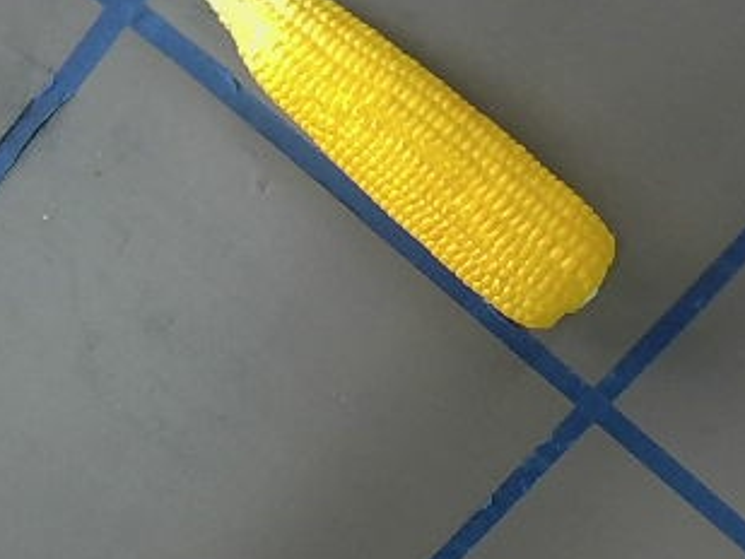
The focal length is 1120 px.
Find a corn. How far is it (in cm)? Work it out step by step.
Location: (459, 184)
Edge pixels: (353, 178), (438, 80)
Size in pixels = sqrt((438 - 353)**2 + (178 - 80)**2) = 130 px
Real size ~ 4.6 cm
Distance from the camera = focal length * real size / size in pixels = 1120 * 4.6 / 130 = 39.6 cm
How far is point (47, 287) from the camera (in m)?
0.447
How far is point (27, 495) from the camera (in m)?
0.465
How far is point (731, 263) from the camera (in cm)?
43.7
